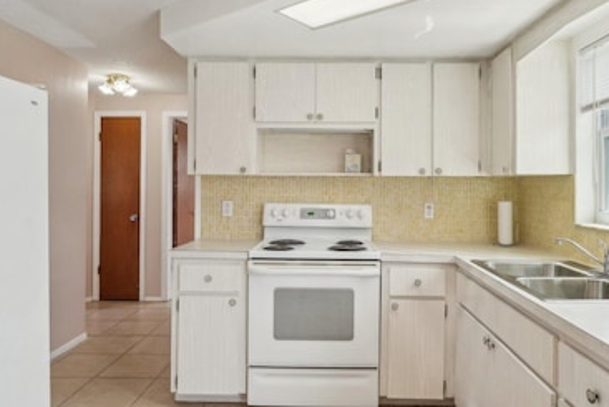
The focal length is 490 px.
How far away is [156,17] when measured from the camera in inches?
113

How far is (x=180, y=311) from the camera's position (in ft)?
9.32

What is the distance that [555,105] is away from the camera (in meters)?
2.57

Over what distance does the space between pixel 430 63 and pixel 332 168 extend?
3.08 ft

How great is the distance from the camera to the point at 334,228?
10.8ft

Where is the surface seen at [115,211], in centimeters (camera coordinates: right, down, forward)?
(-201, 8, 539)

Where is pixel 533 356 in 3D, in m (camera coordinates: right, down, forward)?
(0.77, 0.51, 1.62)

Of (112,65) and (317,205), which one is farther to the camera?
(112,65)

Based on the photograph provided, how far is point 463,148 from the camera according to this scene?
9.95 ft

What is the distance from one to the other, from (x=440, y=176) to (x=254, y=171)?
1.23 meters

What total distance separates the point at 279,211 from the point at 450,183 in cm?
118

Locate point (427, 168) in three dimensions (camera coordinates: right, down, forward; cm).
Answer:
(78, -22, 305)

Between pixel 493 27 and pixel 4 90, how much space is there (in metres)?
2.21

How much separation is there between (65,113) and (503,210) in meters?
3.19

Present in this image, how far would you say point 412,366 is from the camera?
2.72 meters

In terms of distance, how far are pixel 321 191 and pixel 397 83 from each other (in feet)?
2.89

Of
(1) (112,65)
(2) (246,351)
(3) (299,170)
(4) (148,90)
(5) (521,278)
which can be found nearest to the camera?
(5) (521,278)

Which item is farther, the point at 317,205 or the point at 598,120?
the point at 317,205

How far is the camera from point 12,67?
3.14 meters

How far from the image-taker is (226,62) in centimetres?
313

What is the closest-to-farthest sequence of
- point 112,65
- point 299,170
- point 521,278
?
point 521,278, point 299,170, point 112,65

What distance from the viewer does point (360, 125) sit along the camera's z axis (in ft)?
10.1

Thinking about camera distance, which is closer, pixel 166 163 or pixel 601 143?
pixel 601 143
